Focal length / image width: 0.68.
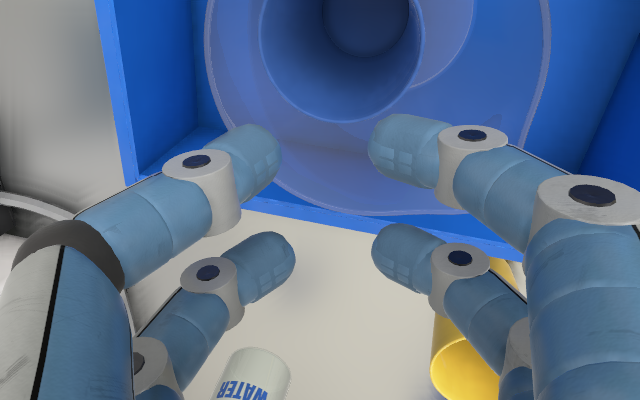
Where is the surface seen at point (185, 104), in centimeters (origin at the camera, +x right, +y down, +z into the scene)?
(-9.7, -6.9, 31.8)

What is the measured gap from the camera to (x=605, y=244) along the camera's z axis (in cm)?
6.4

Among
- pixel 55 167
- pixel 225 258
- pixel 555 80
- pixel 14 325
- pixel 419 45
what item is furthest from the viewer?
pixel 55 167

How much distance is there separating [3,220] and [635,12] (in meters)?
0.542

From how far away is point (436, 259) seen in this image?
12.5 centimetres

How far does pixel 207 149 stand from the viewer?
0.110m

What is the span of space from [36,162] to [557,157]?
0.437m

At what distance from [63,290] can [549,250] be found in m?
0.074

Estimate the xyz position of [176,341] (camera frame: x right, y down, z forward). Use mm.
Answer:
(-35, 34, 106)

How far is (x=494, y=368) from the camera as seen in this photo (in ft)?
0.342

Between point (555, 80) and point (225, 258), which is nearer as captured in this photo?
point (225, 258)

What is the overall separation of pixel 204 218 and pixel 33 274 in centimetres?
3.6

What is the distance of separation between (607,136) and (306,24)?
0.194 m

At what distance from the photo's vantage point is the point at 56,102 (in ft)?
1.209

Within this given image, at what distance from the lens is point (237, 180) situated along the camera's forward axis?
10.8cm

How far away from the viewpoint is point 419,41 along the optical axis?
189 mm

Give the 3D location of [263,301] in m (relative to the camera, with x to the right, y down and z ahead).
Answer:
(-0.056, 0.100, 0.436)

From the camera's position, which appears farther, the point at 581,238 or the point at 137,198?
the point at 137,198

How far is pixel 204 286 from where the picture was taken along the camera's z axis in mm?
122

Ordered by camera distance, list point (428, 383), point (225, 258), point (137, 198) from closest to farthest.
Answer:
point (137, 198), point (225, 258), point (428, 383)

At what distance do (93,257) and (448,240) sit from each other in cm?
20.7

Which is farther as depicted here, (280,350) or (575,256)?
(280,350)

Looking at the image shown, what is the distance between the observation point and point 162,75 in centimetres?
28.1
